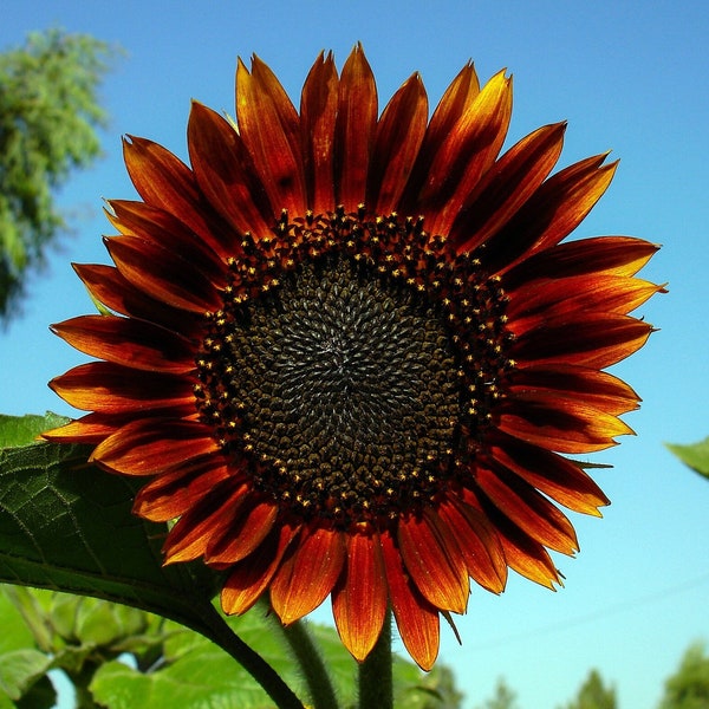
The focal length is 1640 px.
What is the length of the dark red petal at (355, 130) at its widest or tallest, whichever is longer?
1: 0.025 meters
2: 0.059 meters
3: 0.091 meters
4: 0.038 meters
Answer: 4: 0.038 meters
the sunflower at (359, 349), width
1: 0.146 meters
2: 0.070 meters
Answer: 1: 0.146 meters
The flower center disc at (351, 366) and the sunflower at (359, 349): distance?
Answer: 0.005 meters
